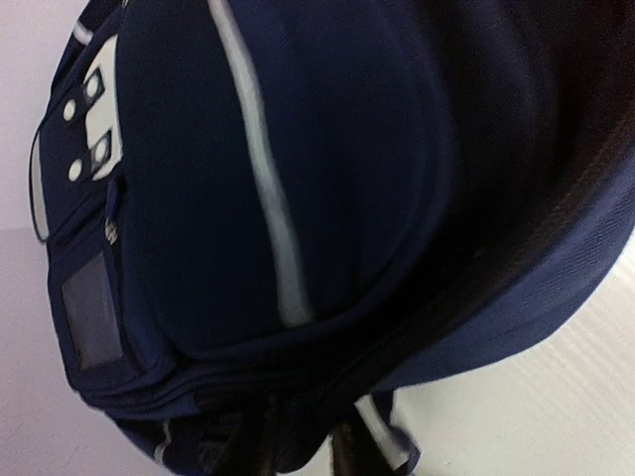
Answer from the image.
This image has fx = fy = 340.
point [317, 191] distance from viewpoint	106mm
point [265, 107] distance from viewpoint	107mm
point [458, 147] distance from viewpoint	89mm
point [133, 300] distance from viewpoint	148mm
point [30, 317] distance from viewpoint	354mm
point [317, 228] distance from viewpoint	108mm
